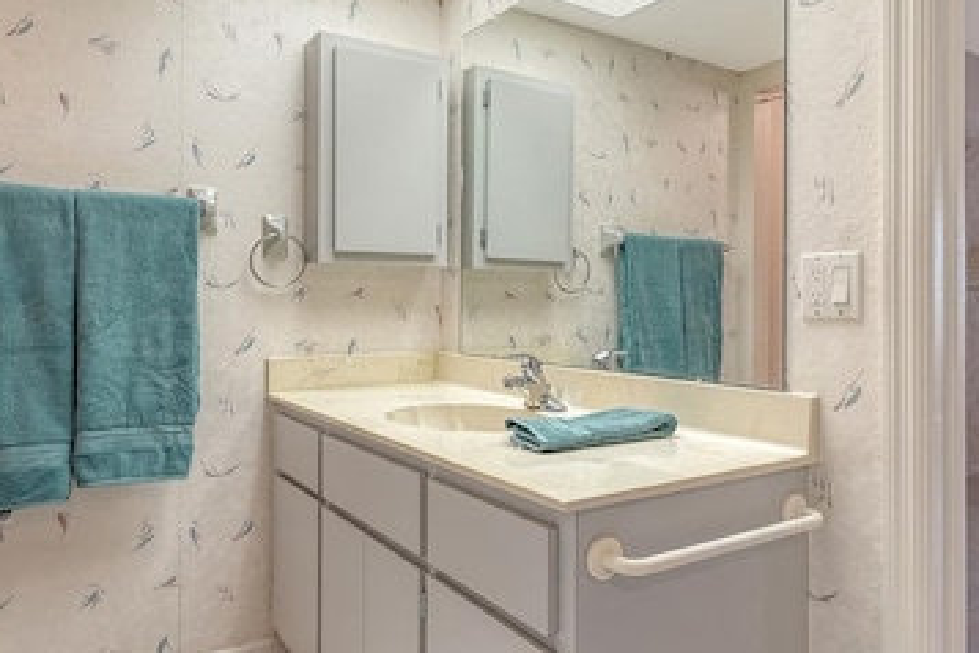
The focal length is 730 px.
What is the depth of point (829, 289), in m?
1.381
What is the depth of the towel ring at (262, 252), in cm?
226.4
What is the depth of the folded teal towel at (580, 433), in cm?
148.1
